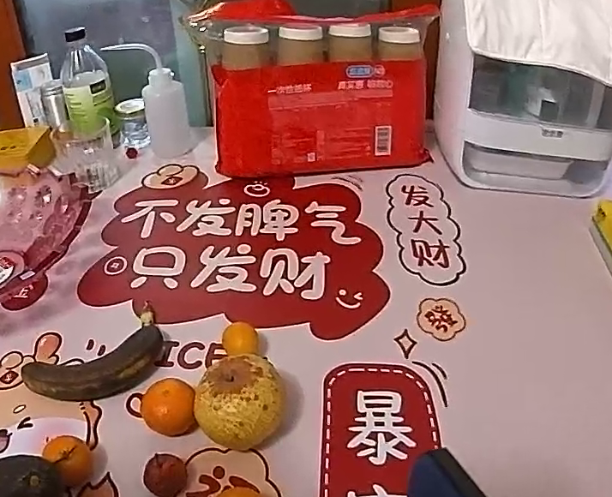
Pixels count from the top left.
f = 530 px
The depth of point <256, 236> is 0.595 metres.
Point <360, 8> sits 0.747 metres from the camera.
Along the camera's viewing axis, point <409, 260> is 0.568 metres out.
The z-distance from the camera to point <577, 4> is 0.531 metres.
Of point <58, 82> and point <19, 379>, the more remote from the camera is point <58, 82>.
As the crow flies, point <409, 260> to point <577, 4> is 0.387 metres.
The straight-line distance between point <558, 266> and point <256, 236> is 0.360 metres.
